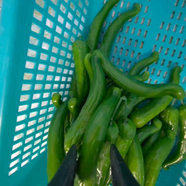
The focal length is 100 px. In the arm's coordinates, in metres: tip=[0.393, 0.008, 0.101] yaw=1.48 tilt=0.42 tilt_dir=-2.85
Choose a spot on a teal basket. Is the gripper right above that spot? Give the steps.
Teal basket: at (8, 80)
Where the gripper would land: (89, 150)
Error right in the picture ≈ -0.066 m
Error up in the picture ≈ 0.058 m
Picture right, in the arm's axes = (cos(yaw), sin(yaw)) = (cos(1.48), sin(1.48)) = (0.091, 0.996)
Picture up, in the arm's axes = (-sin(yaw), cos(yaw)) = (-0.996, 0.091)
Move = error right · picture right + error up · picture up = -0.066 · (0.091, 0.996) + 0.058 · (-0.996, 0.091) = (-0.064, -0.060) m
Target = tip + move = (0.393, 0.008) + (-0.064, -0.060) = (0.329, -0.052) m
Length of the move = √((-0.064)² + (-0.060)²) = 0.088 m
Lined up (within 0.02 m)? 0.088 ≥ 0.02, so no
